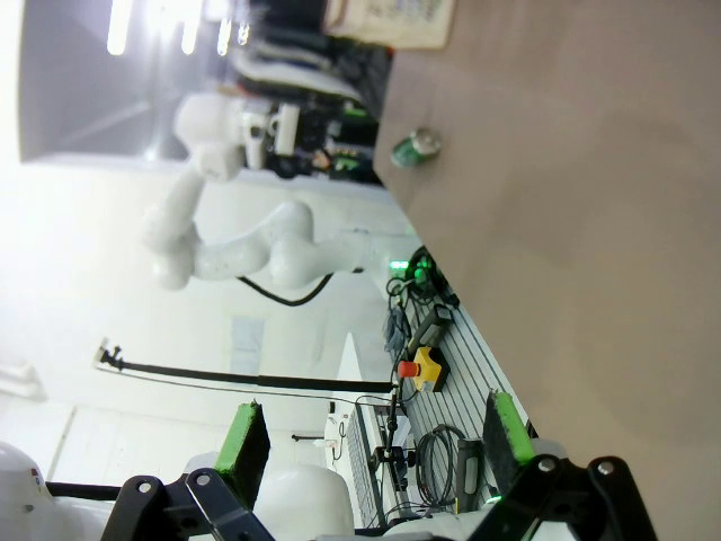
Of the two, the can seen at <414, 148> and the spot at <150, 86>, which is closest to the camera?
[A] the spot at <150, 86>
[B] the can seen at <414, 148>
[B] the can seen at <414, 148>
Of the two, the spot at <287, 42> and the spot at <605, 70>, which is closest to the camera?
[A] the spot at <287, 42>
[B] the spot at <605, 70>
[B] the spot at <605, 70>
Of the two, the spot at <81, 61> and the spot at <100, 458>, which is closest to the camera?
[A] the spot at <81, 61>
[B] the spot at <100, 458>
[A] the spot at <81, 61>
